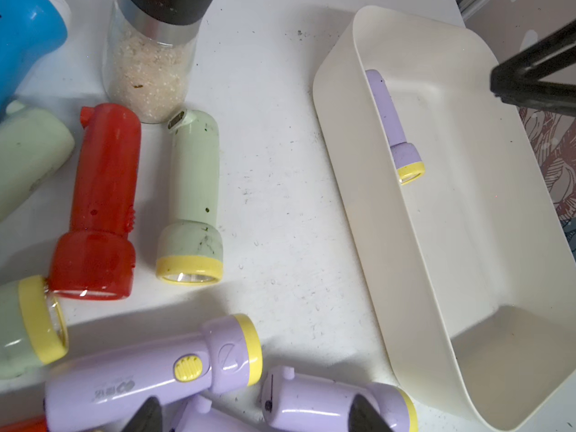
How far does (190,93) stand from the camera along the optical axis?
0.271 meters

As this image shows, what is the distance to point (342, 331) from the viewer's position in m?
0.288

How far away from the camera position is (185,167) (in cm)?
21.4

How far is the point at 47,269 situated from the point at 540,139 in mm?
746

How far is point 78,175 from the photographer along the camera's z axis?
7.11 inches

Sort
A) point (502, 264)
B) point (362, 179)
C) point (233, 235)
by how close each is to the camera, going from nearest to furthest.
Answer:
point (233, 235) < point (362, 179) < point (502, 264)

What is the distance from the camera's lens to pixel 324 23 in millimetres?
397

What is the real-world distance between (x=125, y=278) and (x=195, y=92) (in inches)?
6.81

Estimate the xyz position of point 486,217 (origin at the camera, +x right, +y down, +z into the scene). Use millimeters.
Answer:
(260, 3, 444)

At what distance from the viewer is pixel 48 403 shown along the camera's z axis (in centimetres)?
13.8

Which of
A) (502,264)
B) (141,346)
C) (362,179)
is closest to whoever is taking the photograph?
(141,346)

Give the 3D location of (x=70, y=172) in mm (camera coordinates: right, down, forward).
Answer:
(-153, -29, 202)

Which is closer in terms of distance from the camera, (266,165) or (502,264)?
(266,165)

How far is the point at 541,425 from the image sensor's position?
407 millimetres

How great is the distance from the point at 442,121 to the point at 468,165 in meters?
0.068

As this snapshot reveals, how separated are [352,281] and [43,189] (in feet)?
0.878

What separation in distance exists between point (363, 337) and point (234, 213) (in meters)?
0.167

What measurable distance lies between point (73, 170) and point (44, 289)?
91 mm

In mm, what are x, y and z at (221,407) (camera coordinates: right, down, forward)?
(-49, 131, 214)

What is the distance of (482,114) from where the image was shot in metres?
0.440

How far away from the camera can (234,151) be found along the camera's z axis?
0.278 meters

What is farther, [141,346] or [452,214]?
[452,214]

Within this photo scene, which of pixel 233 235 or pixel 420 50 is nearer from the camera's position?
pixel 233 235
